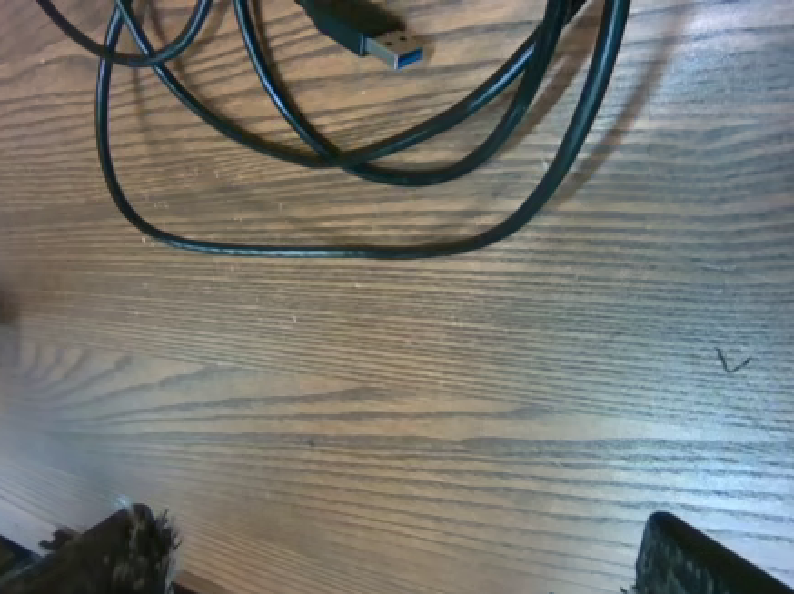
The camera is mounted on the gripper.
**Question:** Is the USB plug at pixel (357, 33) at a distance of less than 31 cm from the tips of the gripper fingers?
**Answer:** yes

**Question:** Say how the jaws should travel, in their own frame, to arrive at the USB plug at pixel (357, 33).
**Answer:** left: 1.7 cm; up: 7.8 cm; forward: 12.9 cm

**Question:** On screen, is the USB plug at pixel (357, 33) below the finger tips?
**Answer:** no

